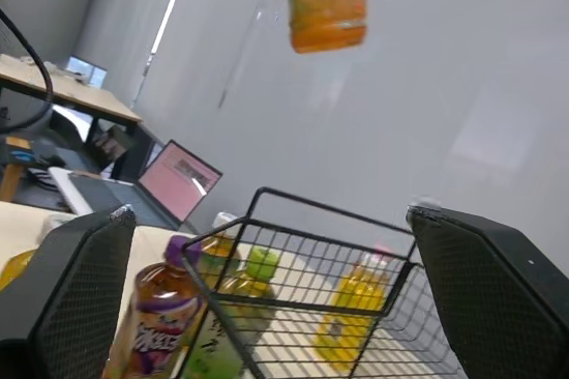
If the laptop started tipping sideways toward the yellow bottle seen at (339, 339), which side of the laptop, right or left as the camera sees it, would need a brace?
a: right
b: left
a
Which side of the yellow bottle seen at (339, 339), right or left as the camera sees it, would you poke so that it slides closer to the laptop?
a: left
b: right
b
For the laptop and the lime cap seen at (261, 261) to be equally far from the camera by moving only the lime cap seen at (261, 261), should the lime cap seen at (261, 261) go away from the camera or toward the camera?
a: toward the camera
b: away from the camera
b
